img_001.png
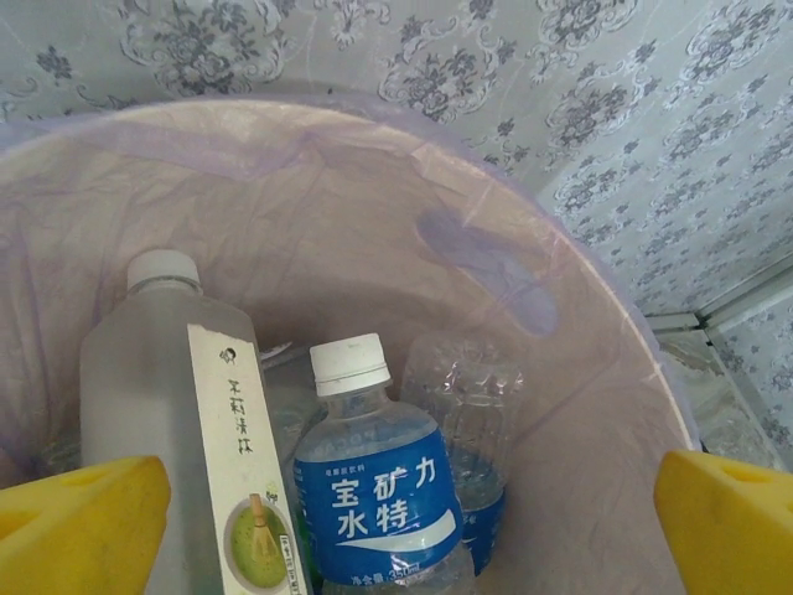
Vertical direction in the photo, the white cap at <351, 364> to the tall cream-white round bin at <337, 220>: up.
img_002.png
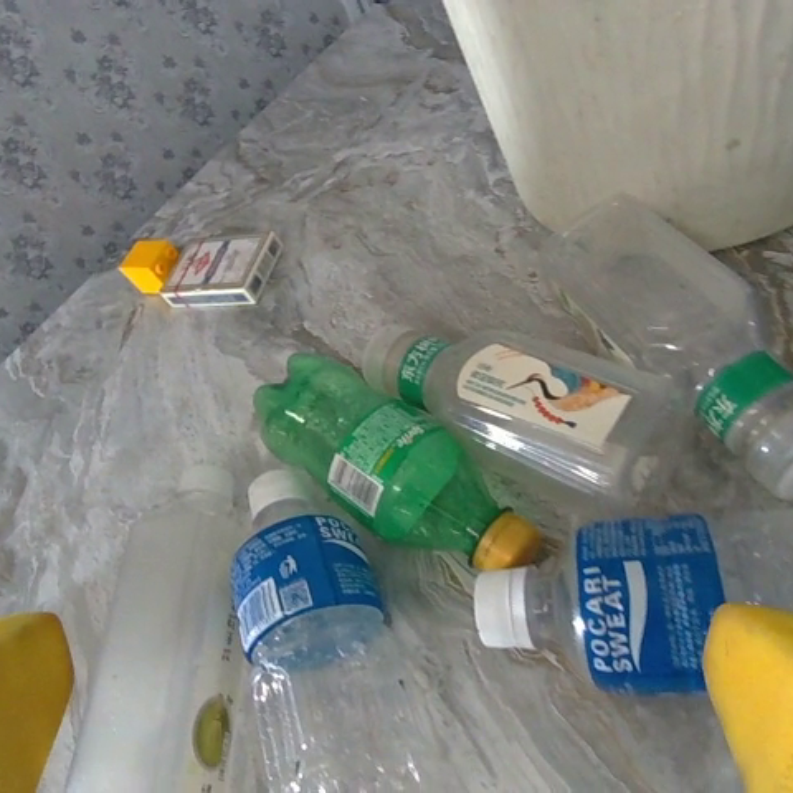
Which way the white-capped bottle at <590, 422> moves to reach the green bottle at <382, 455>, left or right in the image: left.
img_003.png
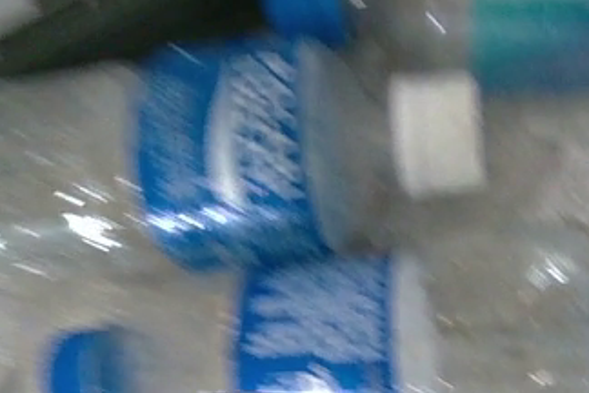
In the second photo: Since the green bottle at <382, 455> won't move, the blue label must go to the left in the image to meet it.
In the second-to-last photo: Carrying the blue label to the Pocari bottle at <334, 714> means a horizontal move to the left in the frame.
